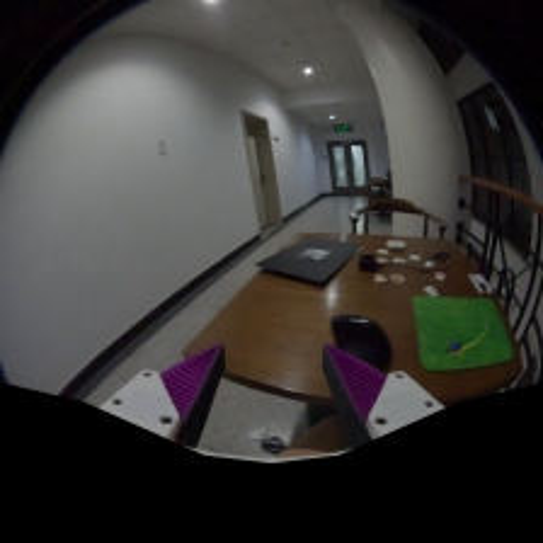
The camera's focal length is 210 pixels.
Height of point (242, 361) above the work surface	0.0 inches.
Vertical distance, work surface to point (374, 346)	1.2 inches.
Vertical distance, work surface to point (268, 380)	0.0 inches.
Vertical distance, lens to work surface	10.5 inches.
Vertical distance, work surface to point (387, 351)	0.9 inches.
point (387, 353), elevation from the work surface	0.8 inches.
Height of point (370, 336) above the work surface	1.9 inches.
